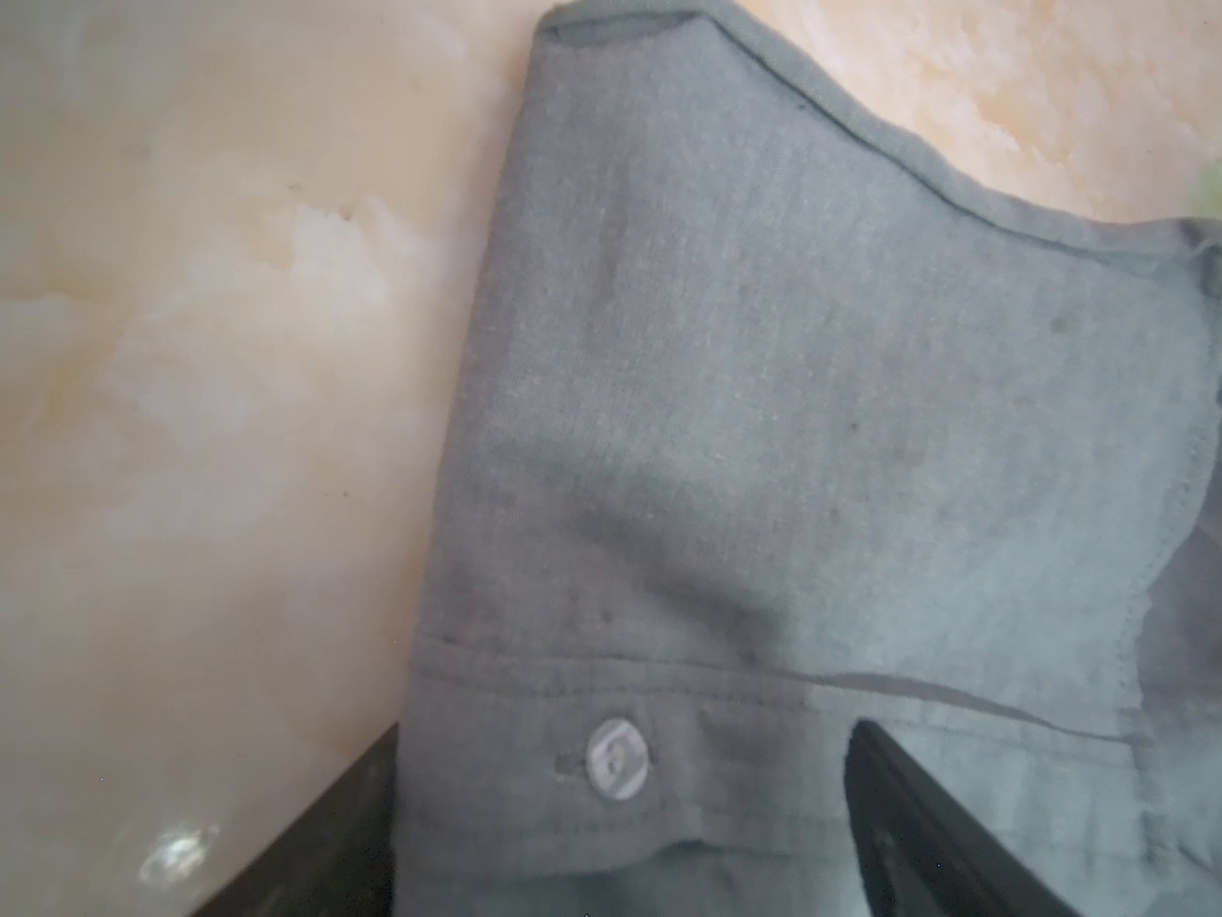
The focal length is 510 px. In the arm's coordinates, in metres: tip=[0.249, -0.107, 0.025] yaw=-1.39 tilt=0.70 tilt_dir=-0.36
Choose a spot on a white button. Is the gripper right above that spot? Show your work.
White button: pixel (617, 759)
Going straight down, the gripper lands at: (627, 755)
Error right in the image ≈ -0.006 m
Error up in the image ≈ 0.003 m
Image right, in the arm's axes = (cos(yaw), sin(yaw)) = (cos(-1.39), sin(-1.39)) = (0.180, -0.984)
Image up, in the arm's axes = (-sin(yaw), cos(yaw)) = (0.984, 0.180)
Move = error right * image right + error up * image up = -0.006 * (0.180, -0.984) + 0.003 * (0.984, 0.180) = (0.002, 0.006) m
New position = tip + move = (0.249, -0.107) + (0.002, 0.006) = (0.251, -0.101) m
Distance to move = sqrt(0.002^2 + 0.006^2) = 0.006 m
Lined up (within 0.02 m)? 0.006 < 0.02, so yes
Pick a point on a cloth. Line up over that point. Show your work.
Cloth: pixel (831, 453)
Going straight down, the gripper lands at: (627, 755)
Error right in the image ≈ 0.041 m
Error up in the image ≈ 0.052 m
Image right, in the arm's axes = (cos(yaw), sin(yaw)) = (cos(-1.39), sin(-1.39)) = (0.180, -0.984)
Image up, in the arm's axes = (-sin(yaw), cos(yaw)) = (0.984, 0.180)
Move = error right * image right + error up * image up = 0.041 * (0.180, -0.984) + 0.052 * (0.984, 0.180) = (0.059, -0.031) m
New position = tip + move = (0.249, -0.107) + (0.059, -0.031) = (0.308, -0.138) m
Distance to move = sqrt(0.059^2 + (-0.031)^2) = 0.067 m
Lined up before the move (within 0.02 m)? 0.067 >= 0.02, so no
